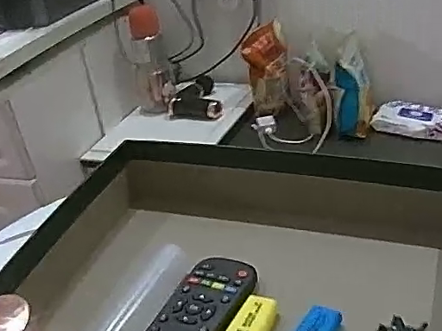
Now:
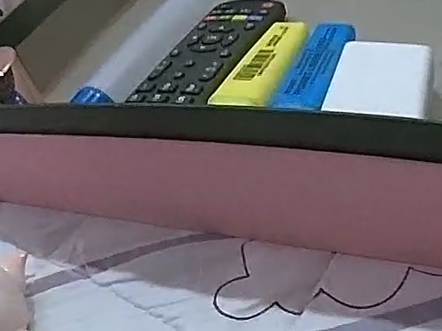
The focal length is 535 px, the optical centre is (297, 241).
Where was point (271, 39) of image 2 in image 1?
[246, 317]
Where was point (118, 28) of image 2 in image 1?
[107, 257]
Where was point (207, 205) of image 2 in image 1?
out of view
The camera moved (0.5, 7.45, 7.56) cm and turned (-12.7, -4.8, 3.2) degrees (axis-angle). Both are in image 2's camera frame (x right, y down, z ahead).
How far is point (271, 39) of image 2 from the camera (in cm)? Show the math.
Same point in image 1: (246, 317)
Lens distortion: too large to triangulate
Depth ≈ 24.9 cm
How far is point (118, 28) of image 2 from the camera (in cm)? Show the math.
Same point in image 1: (107, 257)
Lens distortion: too large to triangulate
Depth ≈ 32.4 cm
